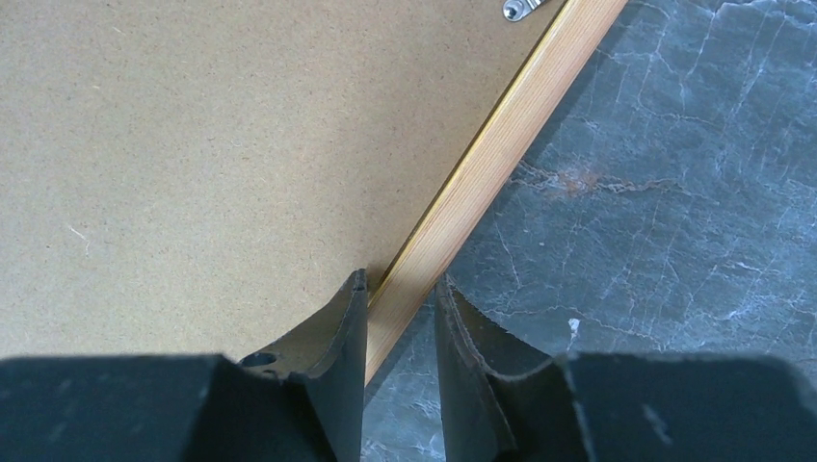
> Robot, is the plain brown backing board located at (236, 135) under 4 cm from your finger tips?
no
